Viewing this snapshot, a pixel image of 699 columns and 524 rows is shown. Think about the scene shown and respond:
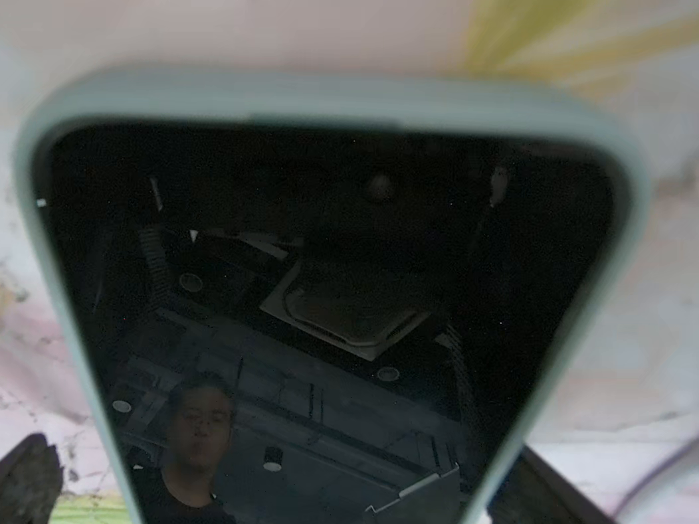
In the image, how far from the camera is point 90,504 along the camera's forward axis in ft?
0.412

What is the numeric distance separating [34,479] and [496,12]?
0.108 metres

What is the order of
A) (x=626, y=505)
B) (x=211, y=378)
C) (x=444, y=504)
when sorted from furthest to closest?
(x=626, y=505)
(x=444, y=504)
(x=211, y=378)

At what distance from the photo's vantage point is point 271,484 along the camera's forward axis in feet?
0.313

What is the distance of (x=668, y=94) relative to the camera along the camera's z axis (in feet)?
0.195

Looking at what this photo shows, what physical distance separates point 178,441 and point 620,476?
97mm

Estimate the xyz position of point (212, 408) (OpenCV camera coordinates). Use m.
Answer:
(-0.025, 0.025, 0.081)

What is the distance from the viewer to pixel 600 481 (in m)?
0.119

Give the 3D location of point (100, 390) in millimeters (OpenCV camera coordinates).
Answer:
(-44, 21, 76)

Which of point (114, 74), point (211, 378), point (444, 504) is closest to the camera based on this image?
point (114, 74)

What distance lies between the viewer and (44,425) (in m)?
0.100

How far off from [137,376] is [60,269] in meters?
0.024

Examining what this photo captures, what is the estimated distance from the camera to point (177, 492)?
0.096 metres

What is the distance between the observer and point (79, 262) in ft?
0.199

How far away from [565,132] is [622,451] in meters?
0.080

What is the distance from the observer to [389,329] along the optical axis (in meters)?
0.073

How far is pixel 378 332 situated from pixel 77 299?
1.85 inches

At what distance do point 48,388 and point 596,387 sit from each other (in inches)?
4.34

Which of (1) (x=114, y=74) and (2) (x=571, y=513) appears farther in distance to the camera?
(2) (x=571, y=513)

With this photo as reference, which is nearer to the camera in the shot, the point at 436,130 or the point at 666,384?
the point at 436,130

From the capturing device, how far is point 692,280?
0.080m

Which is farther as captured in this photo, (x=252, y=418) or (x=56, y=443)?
(x=56, y=443)

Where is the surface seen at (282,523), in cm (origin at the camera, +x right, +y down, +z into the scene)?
(-1.6, 5.3, 10.4)
